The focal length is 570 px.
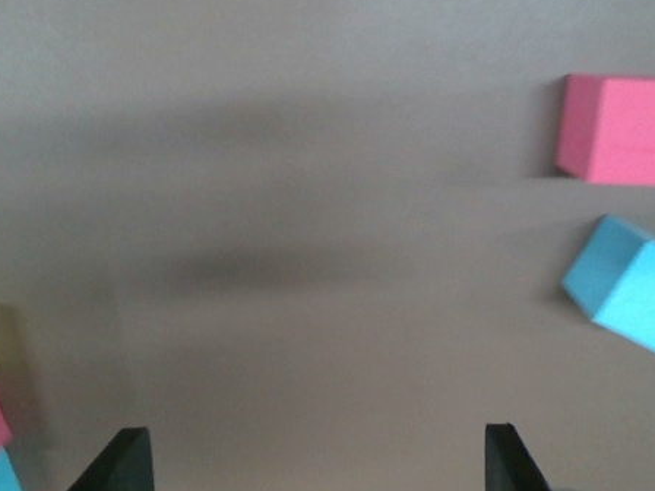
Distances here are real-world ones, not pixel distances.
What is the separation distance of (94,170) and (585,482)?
1.480ft

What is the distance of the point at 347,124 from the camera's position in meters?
0.376

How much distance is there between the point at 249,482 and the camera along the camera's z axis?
481mm

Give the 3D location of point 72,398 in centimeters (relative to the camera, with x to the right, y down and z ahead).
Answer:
(-20.5, 12.3, 46.8)

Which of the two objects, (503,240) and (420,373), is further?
(420,373)

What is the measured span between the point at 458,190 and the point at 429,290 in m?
0.076

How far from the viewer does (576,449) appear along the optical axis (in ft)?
1.461

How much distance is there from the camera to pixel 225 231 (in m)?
0.408

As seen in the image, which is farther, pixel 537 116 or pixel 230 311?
pixel 230 311

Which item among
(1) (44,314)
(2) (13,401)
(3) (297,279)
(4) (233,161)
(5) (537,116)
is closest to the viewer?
(5) (537,116)

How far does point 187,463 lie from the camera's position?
0.479 metres

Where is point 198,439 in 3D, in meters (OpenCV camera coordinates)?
(-0.105, 0.157, 0.470)

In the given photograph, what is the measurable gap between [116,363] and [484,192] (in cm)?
30.9

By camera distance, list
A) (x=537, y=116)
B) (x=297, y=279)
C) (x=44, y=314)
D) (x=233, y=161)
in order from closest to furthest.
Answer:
(x=537, y=116) → (x=233, y=161) → (x=297, y=279) → (x=44, y=314)

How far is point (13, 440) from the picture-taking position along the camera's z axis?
0.487m

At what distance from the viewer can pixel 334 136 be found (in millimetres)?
380

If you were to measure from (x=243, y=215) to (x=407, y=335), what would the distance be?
0.491ft

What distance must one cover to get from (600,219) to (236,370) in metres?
0.291

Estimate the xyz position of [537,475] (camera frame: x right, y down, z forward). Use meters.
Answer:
(0.045, 0.049, 0.119)

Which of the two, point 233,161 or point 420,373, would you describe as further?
point 420,373

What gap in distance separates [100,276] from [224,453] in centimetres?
17.5

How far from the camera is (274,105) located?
376 millimetres

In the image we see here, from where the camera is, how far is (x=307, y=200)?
1.299 ft
